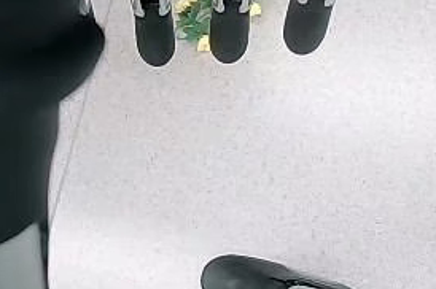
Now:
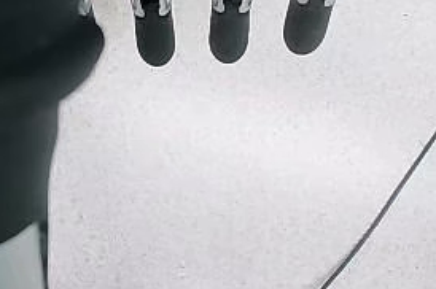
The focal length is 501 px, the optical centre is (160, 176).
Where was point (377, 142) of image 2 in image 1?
out of view
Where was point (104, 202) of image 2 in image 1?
[293, 163]
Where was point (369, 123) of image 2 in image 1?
out of view
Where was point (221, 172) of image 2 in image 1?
[418, 124]
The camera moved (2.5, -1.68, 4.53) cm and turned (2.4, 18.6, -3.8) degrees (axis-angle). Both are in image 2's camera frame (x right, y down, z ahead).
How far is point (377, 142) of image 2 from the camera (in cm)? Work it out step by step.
Same point in image 1: out of view, so can't triangulate
Estimated depth ≈ 68.3 cm
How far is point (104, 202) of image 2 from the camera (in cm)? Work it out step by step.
Same point in image 1: (293, 163)
Lens distortion: small
Corrected for the turn = (293, 163) rotated by (-2.4, -18.6, 3.8) degrees = (127, 187)
Disparity in x = 127 - 104 = 23 px
Pixels from centre = 127 - 160 = -33 px
Depth = (focal length × move right - pixels from centre × move ahead) / disparity = (501 × 2.5 - (-33) × 4.53) / 23 = (1252.5 - (-149.49)) / 23 = 1401.99 / 23 = 61.0 cm
